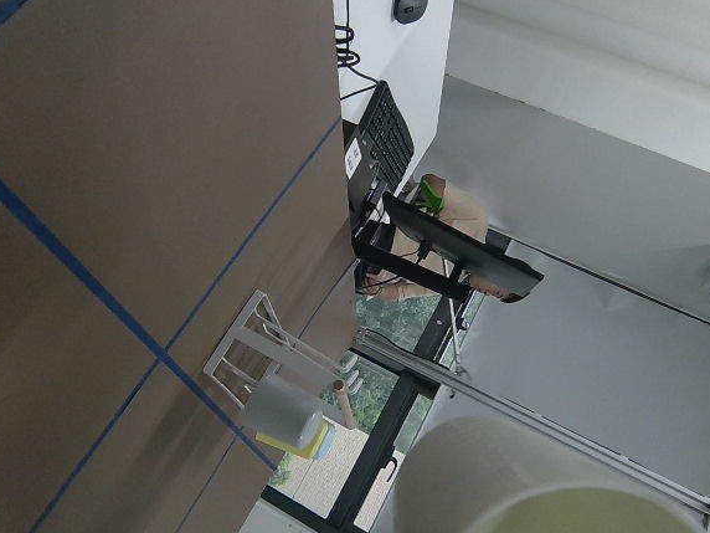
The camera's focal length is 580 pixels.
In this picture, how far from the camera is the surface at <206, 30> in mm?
about 473 millimetres
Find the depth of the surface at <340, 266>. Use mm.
about 1113 millimetres
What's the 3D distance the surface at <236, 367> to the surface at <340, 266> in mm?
about 342 millimetres
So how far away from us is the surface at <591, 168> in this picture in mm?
about 2376 millimetres
